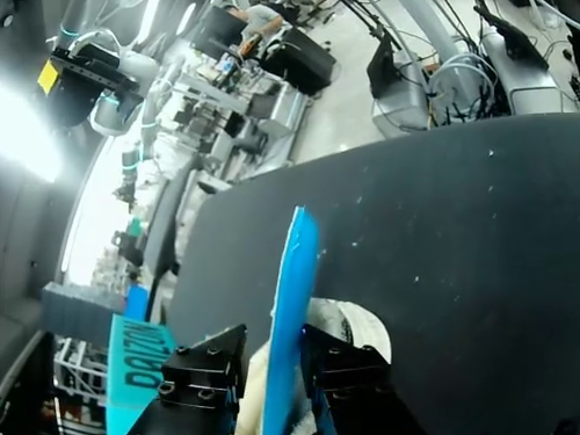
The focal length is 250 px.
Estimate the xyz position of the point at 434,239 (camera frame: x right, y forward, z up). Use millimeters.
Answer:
(101, 150, -13)

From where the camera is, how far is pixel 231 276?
0.36 meters

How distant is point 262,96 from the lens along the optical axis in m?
1.85

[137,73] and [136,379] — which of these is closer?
[136,379]

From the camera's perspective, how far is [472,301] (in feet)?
0.37

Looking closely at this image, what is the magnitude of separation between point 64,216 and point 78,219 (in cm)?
39.8

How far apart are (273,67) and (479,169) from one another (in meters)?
2.17

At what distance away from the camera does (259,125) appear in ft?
6.28

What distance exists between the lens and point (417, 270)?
0.15 metres

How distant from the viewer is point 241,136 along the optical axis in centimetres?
220.4

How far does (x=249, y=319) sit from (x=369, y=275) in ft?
0.56

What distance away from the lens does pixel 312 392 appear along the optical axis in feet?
0.25

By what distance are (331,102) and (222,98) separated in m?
0.91

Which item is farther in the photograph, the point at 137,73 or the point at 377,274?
the point at 137,73

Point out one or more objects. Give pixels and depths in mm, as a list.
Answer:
- shoe [360,327]: 139 mm
- blue-edged insole [288,327]: 101 mm

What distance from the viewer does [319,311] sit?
0.476 ft

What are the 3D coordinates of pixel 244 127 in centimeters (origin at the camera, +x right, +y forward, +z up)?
(-43.3, 225.8, 89.2)

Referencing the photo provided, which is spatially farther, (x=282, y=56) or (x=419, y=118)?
(x=282, y=56)
